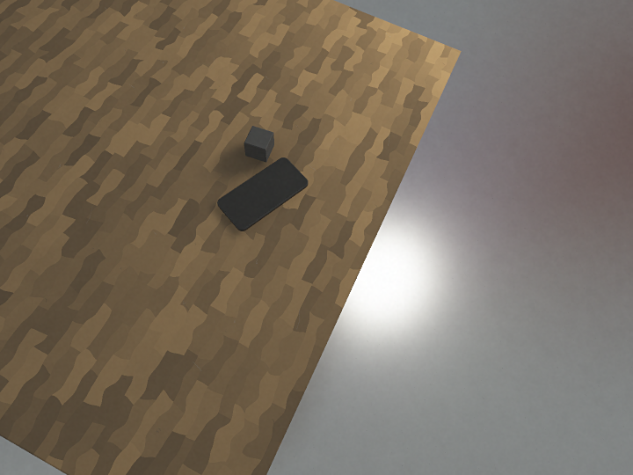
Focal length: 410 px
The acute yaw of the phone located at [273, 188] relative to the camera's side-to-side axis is 41 degrees.
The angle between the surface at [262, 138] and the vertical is 90 degrees.
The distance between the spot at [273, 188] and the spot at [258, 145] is 7.4 centimetres.
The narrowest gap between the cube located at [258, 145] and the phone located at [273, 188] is 1.0 centimetres.
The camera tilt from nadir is 24 degrees.
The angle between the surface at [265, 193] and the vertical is 90 degrees.
